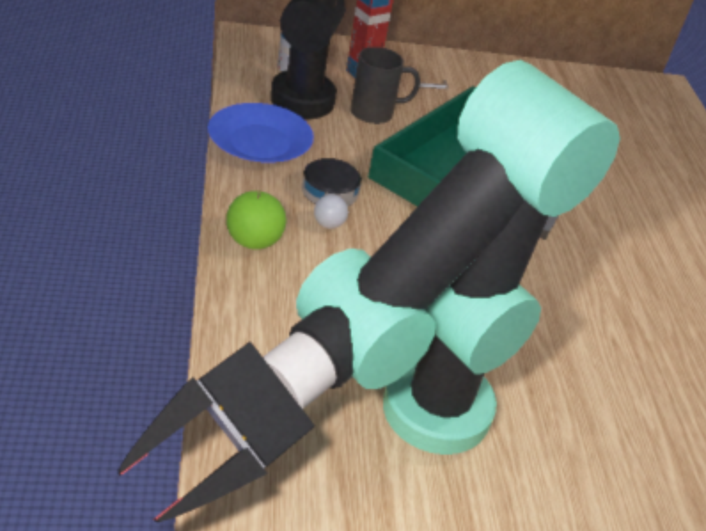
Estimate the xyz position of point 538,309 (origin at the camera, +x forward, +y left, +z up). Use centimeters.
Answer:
(90.9, -18.9, -4.5)

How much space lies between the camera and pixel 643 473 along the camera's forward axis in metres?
1.02

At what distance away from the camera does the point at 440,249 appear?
82.5cm

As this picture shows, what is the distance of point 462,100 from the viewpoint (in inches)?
59.06

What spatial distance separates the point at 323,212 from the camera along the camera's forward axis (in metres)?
1.24

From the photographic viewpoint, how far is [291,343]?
0.85m

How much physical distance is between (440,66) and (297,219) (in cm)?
55.9

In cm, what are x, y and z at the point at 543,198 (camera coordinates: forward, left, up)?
(77.0, -16.4, 5.8)

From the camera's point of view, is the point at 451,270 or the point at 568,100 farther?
the point at 451,270

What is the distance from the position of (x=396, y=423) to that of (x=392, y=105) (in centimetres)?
65.9

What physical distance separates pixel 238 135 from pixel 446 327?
2.063ft

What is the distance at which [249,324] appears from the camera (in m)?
1.11

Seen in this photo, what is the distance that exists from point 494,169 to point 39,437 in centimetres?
136.9

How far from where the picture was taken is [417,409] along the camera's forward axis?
99.7 cm

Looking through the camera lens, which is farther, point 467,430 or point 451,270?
point 467,430

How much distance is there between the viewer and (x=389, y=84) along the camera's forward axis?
57.07 inches

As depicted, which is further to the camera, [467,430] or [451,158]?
[451,158]

